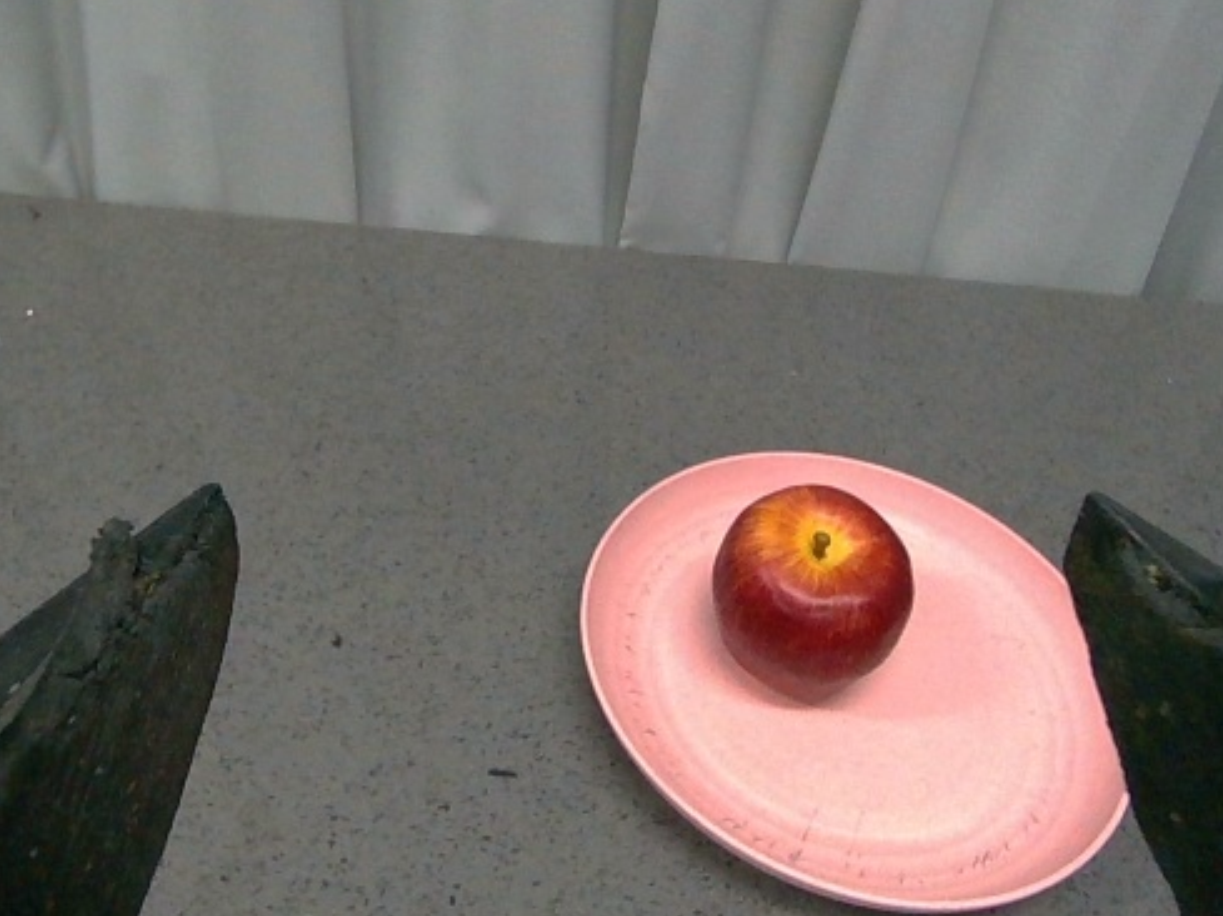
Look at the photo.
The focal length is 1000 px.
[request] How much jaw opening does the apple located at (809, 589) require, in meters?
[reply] Around 0.076 m
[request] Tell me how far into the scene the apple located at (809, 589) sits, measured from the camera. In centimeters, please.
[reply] Around 38.5 cm
